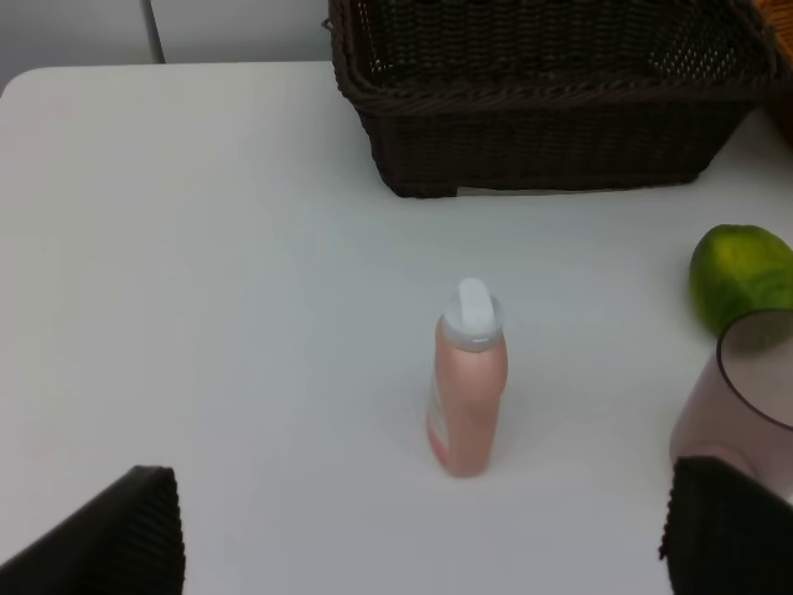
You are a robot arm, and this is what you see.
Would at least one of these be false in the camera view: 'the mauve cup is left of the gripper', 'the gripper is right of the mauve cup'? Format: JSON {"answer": "yes"}
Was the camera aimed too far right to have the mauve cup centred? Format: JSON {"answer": "no"}
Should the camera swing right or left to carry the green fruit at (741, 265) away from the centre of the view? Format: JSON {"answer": "left"}
